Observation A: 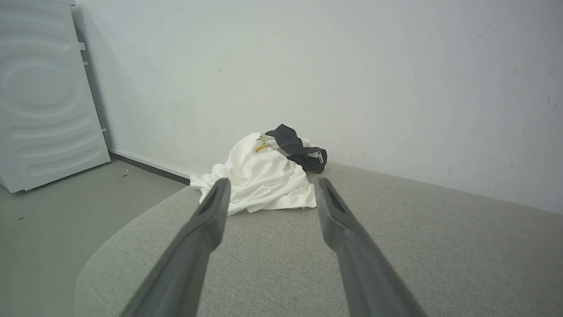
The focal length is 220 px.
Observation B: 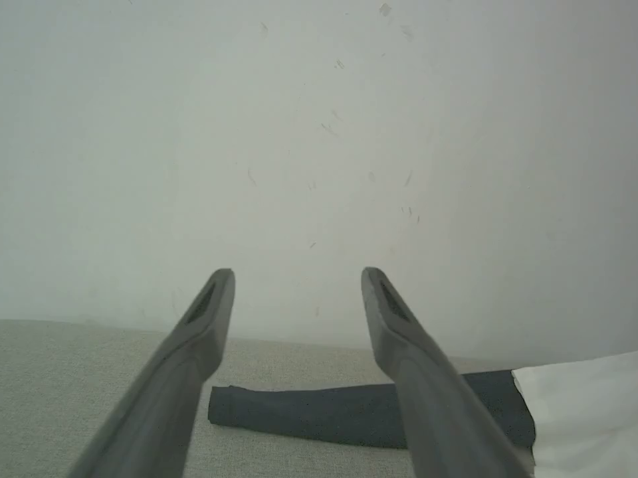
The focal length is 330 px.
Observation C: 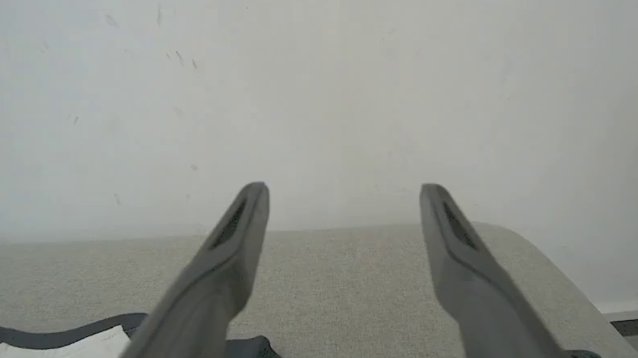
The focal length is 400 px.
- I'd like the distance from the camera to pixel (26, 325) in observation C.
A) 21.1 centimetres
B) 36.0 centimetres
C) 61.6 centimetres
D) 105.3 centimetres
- B
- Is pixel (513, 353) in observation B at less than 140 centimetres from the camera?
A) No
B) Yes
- B
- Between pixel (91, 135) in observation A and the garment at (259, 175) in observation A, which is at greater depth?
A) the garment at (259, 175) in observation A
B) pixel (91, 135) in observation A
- B
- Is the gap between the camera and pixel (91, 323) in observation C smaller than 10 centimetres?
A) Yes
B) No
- B
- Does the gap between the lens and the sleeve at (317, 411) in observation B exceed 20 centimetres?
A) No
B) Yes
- B
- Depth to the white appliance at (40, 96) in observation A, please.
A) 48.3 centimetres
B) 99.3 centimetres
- B
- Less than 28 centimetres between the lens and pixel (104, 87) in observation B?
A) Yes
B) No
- B
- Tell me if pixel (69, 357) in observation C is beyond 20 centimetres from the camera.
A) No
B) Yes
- B
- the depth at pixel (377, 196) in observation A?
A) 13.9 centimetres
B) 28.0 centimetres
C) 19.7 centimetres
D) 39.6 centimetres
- D
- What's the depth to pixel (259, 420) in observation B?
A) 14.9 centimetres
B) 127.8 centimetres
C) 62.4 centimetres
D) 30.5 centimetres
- D
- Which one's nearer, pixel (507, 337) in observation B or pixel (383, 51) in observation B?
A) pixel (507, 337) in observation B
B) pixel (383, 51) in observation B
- B
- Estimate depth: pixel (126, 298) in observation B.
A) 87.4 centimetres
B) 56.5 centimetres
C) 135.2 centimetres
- B
